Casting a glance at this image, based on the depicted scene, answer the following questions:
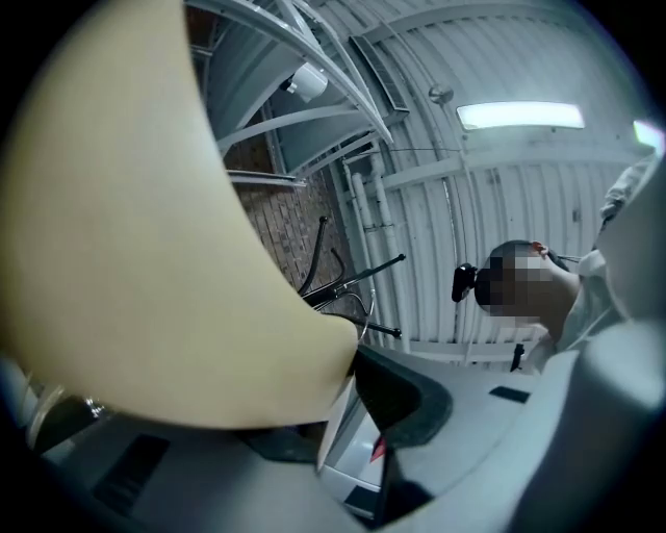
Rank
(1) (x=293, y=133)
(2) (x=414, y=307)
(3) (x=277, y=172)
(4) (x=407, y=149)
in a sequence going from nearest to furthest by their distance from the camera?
(1) (x=293, y=133), (3) (x=277, y=172), (4) (x=407, y=149), (2) (x=414, y=307)

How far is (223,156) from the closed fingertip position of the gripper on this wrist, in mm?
725

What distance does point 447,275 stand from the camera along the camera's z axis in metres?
1.429

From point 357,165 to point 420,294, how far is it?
5.012 ft

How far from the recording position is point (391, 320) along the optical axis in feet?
5.081

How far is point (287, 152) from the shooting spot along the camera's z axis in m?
0.787

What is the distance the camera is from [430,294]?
1585mm

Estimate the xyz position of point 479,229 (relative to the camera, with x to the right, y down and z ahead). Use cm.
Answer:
(134.7, -36.5, 114.3)

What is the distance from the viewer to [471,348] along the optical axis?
1.350 m

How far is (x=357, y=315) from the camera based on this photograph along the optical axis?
1560 millimetres

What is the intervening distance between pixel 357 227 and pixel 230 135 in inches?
50.57

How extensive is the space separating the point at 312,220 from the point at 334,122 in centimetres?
65.9

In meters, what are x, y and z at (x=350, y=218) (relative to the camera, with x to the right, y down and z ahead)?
(0.155, -0.515, 1.557)

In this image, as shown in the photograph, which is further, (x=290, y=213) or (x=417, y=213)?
(x=417, y=213)

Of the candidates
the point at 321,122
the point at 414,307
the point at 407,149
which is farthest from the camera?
the point at 414,307

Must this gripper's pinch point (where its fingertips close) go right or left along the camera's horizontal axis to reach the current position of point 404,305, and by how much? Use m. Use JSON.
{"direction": "right", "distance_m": 0.641}

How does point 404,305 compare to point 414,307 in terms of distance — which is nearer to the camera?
point 404,305

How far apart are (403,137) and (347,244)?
1.237 meters

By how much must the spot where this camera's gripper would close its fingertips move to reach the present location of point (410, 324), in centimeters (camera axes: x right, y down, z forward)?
(94.4, 65.2, 170.4)

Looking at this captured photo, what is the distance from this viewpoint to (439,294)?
5.004 feet

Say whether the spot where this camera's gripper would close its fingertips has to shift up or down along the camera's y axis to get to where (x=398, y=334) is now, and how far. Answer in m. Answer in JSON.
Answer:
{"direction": "down", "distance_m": 0.103}

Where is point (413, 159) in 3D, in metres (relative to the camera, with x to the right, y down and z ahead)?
(0.771, -1.069, 1.269)

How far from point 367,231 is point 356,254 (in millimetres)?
299

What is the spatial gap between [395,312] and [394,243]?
0.731 metres

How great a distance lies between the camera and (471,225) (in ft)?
3.823

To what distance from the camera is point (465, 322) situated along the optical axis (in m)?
1.414
